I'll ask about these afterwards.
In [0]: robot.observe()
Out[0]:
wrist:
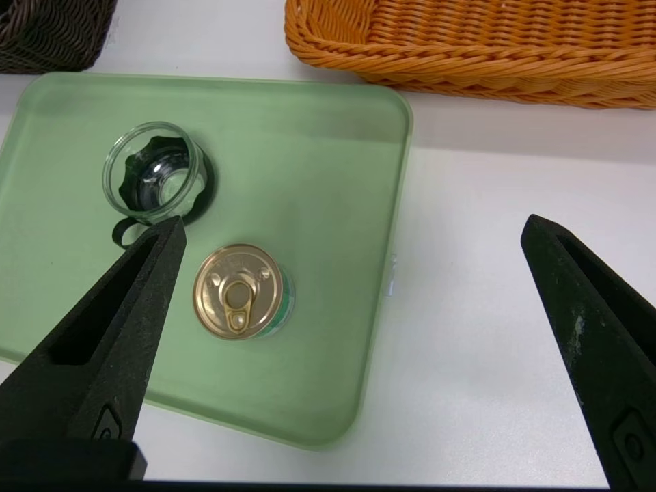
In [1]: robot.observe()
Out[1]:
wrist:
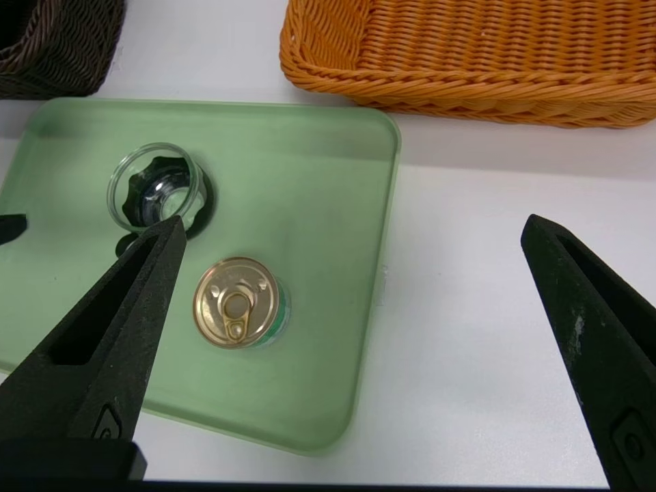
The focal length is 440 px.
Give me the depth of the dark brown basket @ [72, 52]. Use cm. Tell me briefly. I'd estimate 39.7 centimetres.
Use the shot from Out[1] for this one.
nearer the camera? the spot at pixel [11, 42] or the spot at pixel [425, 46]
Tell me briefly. That would be the spot at pixel [425, 46].
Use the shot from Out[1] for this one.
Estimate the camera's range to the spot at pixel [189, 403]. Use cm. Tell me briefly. Somewhere near 33.2 centimetres.
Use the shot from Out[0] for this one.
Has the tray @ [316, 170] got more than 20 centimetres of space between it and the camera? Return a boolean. True
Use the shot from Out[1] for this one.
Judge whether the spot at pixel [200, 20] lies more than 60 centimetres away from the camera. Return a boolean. False
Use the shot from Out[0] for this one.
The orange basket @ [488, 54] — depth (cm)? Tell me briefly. 25.1 centimetres or so.
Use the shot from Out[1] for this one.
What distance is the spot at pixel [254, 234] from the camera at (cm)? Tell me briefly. About 36.5 centimetres.
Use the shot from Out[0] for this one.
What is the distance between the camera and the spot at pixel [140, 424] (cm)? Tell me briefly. It's about 32.6 centimetres away.
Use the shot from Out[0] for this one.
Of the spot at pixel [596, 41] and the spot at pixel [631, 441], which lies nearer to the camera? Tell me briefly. The closer one is the spot at pixel [631, 441].
